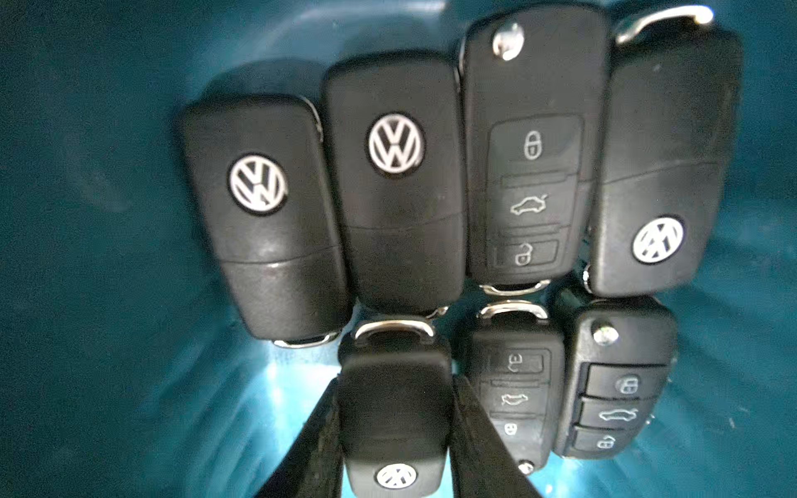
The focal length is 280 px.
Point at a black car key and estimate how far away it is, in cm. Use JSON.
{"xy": [253, 144], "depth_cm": 6.2}
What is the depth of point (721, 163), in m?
0.068
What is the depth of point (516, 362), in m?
0.085
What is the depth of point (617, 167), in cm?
6.8
